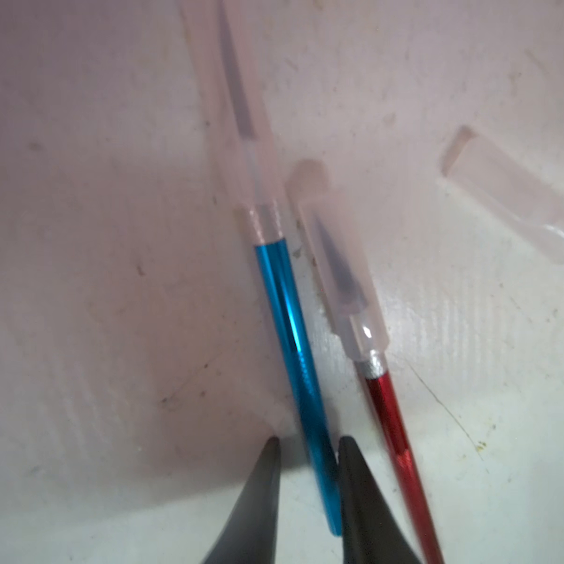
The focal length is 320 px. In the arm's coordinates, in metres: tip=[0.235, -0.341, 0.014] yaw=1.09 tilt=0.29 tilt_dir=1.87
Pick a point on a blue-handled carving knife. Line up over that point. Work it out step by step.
Blue-handled carving knife: at (289, 332)
Going straight down, the gripper lands at: (309, 455)
Gap right in the image ≈ -0.006 m
Gap up in the image ≈ 0.040 m
Image right, in the arm's axes = (cos(yaw), sin(yaw)) = (cos(1.09), sin(1.09)) = (0.462, 0.887)
Image up, in the arm's axes = (-sin(yaw), cos(yaw)) = (-0.887, 0.462)
Move = gap right × image right + gap up × image up = -0.006 × (0.462, 0.887) + 0.040 × (-0.887, 0.462) = (-0.038, 0.013) m
New position = tip + move = (0.235, -0.341) + (-0.038, 0.013) = (0.197, -0.328) m
Length of the move = √((-0.038)² + 0.013²) = 0.040 m
Lined up already (within 0.02 m)? 0.040 ≥ 0.02, so no
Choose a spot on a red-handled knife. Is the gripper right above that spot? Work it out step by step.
Red-handled knife: at (394, 430)
Going straight down, the gripper lands at: (309, 455)
Gap right in the image ≈ 0.026 m
Gap up in the image ≈ 0.006 m
Image right, in the arm's axes = (cos(yaw), sin(yaw)) = (cos(1.09), sin(1.09)) = (0.462, 0.887)
Image up, in the arm's axes = (-sin(yaw), cos(yaw)) = (-0.887, 0.462)
Move = gap right × image right + gap up × image up = 0.026 × (0.462, 0.887) + 0.006 × (-0.887, 0.462) = (0.007, 0.026) m
New position = tip + move = (0.235, -0.341) + (0.007, 0.026) = (0.242, -0.315) m
Length of the move = √(0.007² + 0.026²) = 0.027 m
Lined up (within 0.02 m)? 0.027 ≥ 0.02, so no
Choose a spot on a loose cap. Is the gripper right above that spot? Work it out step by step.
Loose cap: at (514, 195)
Going straight down, the gripper lands at: (309, 455)
Gap right in the image ≈ 0.058 m
Gap up in the image ≈ 0.071 m
Image right, in the arm's axes = (cos(yaw), sin(yaw)) = (cos(1.09), sin(1.09)) = (0.462, 0.887)
Image up, in the arm's axes = (-sin(yaw), cos(yaw)) = (-0.887, 0.462)
Move = gap right × image right + gap up × image up = 0.058 × (0.462, 0.887) + 0.071 × (-0.887, 0.462) = (-0.036, 0.084) m
New position = tip + move = (0.235, -0.341) + (-0.036, 0.084) = (0.199, -0.257) m
Length of the move = √((-0.036)² + 0.084²) = 0.091 m
Lined up (within 0.02 m)? 0.091 ≥ 0.02, so no
